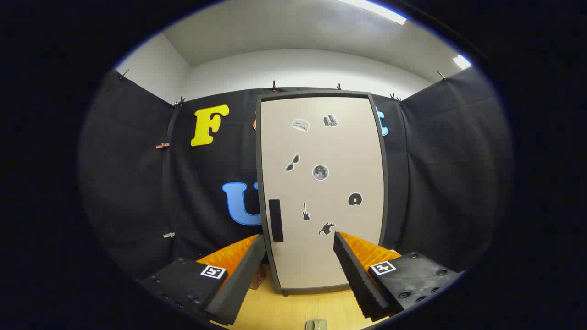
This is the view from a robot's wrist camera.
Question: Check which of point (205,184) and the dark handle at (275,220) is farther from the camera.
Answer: Point (205,184)

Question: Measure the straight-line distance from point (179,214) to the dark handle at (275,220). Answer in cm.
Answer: 81.7 centimeters

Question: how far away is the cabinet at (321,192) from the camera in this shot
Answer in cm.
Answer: 38.6 centimeters

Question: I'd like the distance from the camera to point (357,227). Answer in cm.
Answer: 38.0 centimeters

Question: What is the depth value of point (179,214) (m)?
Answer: 0.732 meters

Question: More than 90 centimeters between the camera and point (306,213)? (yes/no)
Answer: No

